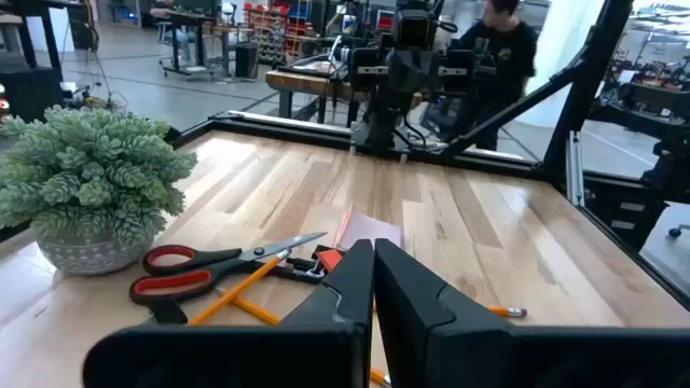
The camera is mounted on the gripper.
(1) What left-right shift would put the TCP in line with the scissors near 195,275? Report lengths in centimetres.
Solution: 14.9 to the left
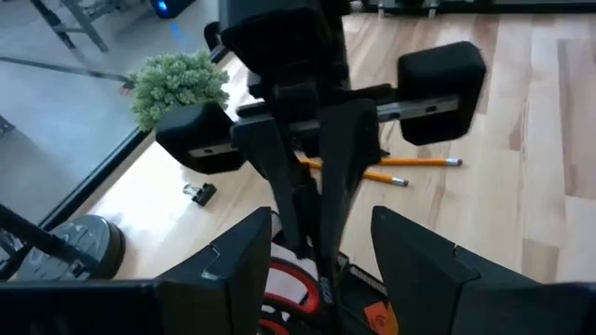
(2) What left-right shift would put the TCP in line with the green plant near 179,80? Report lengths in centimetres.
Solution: 18.1 to the left
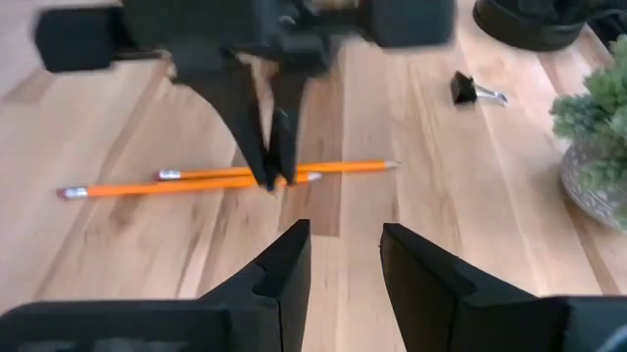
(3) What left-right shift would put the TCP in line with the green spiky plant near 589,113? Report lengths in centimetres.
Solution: 16.5 to the right
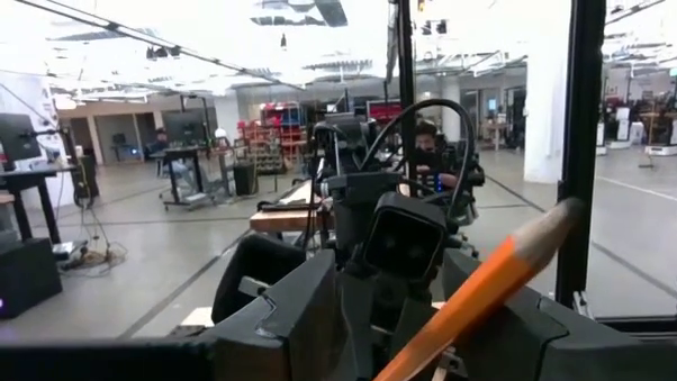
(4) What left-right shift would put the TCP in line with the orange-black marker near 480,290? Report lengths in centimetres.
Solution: 1.4 to the right
